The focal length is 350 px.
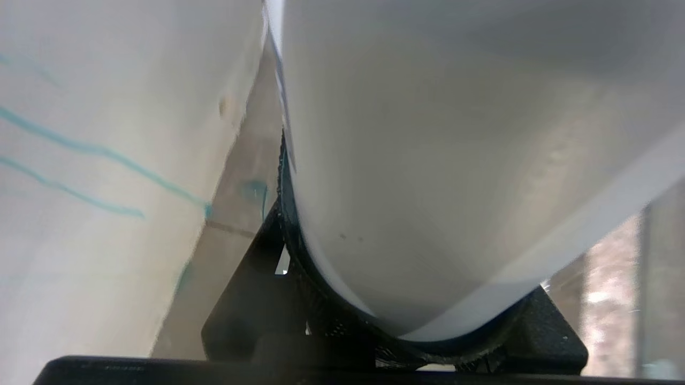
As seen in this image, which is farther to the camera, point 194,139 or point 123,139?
point 194,139

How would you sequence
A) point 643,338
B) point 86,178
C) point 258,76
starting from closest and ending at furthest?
point 86,178
point 643,338
point 258,76

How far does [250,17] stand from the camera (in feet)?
1.122

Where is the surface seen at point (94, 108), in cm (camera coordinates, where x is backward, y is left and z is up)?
(-17.5, 12.8, 4.2)

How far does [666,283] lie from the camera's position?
0.836 feet

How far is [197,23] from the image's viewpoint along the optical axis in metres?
0.249

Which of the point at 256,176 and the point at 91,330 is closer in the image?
the point at 91,330

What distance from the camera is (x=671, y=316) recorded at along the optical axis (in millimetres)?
246

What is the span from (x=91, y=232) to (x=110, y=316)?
6.7cm

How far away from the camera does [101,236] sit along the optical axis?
0.195 m

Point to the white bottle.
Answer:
(428, 161)

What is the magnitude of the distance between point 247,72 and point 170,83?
0.442ft

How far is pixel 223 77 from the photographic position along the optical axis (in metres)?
0.307

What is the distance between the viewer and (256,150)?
0.349 m

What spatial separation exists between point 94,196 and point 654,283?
387mm

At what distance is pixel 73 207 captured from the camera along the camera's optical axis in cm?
17.4

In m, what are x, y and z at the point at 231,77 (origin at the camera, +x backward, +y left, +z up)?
(-0.321, 0.105, 0.106)

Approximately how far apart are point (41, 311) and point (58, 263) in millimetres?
26
